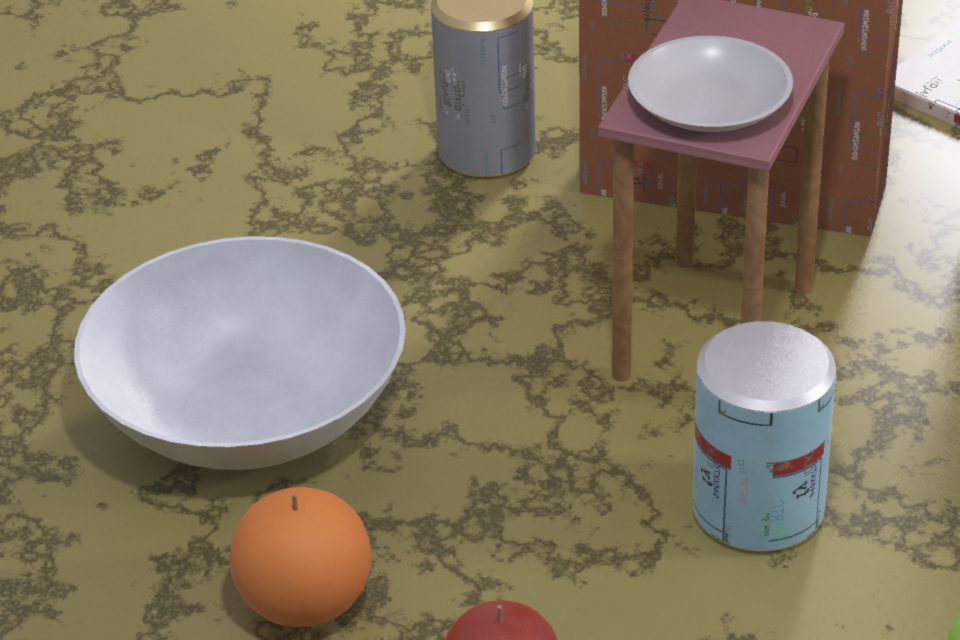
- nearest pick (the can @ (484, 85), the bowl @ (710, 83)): the bowl
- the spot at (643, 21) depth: 1.51 m
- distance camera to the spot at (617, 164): 1.36 m
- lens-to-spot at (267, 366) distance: 1.48 m
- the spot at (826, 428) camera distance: 1.31 m
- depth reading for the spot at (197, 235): 1.59 m
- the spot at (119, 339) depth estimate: 1.45 m
